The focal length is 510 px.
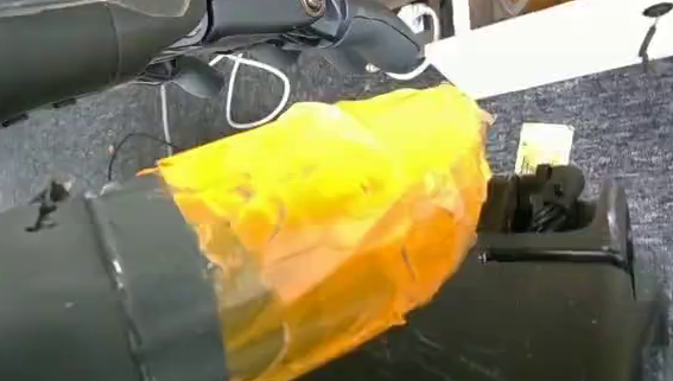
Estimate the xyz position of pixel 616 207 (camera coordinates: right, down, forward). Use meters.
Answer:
(0.100, 0.006, 0.192)

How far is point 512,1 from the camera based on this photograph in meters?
0.632

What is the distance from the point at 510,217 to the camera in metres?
0.206

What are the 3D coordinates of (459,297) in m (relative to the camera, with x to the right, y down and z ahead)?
(0.034, 0.029, 0.144)

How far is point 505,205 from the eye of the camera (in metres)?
0.204

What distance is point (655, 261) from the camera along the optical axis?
54.6 centimetres

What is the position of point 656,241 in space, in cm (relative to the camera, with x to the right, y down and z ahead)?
(32.5, 5.2, 54.8)

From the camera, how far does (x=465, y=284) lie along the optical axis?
150mm

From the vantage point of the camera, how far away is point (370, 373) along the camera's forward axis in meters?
0.119

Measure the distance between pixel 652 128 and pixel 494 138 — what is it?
0.163 metres

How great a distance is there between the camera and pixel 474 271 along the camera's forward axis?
157mm

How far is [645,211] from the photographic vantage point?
557 mm

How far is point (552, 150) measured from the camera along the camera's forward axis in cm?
61.7
